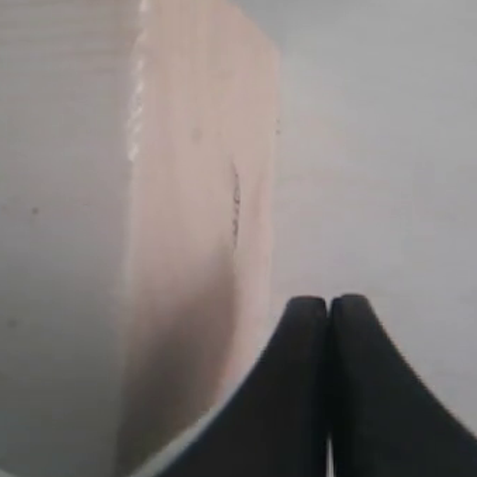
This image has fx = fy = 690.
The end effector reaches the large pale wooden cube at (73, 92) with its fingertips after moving 3.4cm left, 4.9cm up and 1.1cm back.
